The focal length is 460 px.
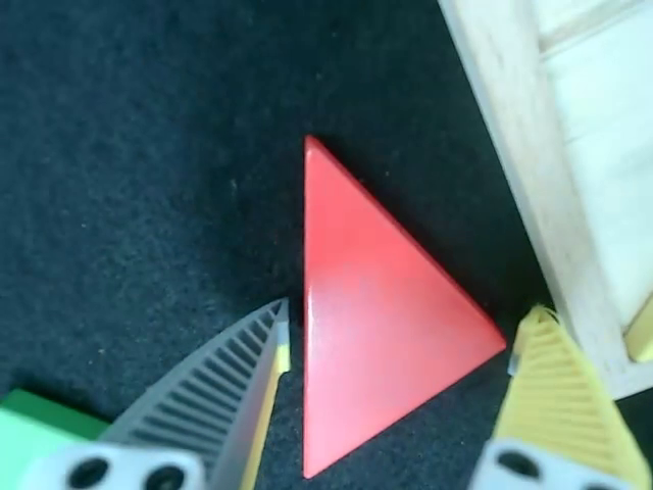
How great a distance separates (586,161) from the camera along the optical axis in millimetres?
91

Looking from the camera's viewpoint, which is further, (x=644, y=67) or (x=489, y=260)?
(x=489, y=260)

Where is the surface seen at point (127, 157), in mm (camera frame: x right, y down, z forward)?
(-39, -17, 96)

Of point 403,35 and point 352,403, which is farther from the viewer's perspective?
point 352,403

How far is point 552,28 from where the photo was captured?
0.260 feet

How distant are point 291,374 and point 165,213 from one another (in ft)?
0.174

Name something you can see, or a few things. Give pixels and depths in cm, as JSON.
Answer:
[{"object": "tray", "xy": [531, 184], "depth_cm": 9.2}]

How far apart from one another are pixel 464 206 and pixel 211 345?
64 mm

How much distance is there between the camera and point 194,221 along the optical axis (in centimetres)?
10.3

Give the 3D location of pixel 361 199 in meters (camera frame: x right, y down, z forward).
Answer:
(0.010, -0.009, 0.100)

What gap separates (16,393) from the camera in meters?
0.124

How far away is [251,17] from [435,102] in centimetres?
4.0

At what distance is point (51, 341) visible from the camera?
4.56 inches

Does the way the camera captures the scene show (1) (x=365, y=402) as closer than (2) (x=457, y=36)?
No

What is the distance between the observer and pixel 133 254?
10.5cm

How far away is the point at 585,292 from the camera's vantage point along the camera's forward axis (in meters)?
0.105

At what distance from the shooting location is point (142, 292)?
11.0cm

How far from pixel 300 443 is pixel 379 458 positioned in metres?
0.023
